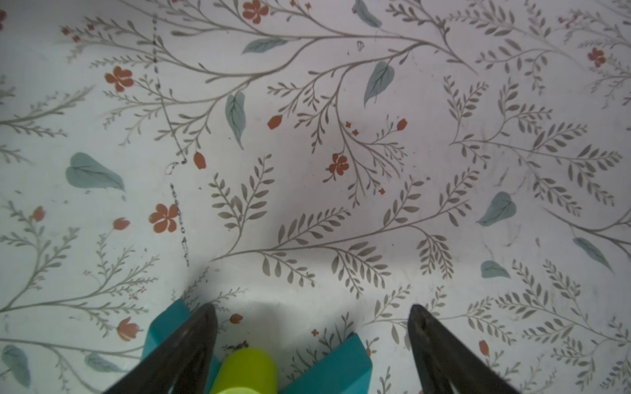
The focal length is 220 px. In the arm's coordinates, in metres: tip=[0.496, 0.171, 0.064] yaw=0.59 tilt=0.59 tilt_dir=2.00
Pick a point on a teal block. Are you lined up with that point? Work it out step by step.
Teal block: at (340, 375)
Going straight down, the gripper lands at: (307, 289)
Offset right in the picture ≈ 0.017 m
Offset up in the picture ≈ -0.036 m
Picture right, in the arm's axes = (cos(yaw), sin(yaw)) = (cos(0.59), sin(0.59)) = (0.831, 0.556)
Picture up, in the arm's axes = (-sin(yaw), cos(yaw)) = (-0.556, 0.831)
Move = offset right · picture right + offset up · picture up = 0.017 · (0.831, 0.556) + (-0.036) · (-0.556, 0.831) = (0.034, -0.020) m
Goal = tip + move = (0.496, 0.171) + (0.034, -0.020) = (0.530, 0.151) m
Length of the move = √(0.034² + (-0.020)²) = 0.039 m
Lined up (within 0.02 m)? 0.039 ≥ 0.02, so no
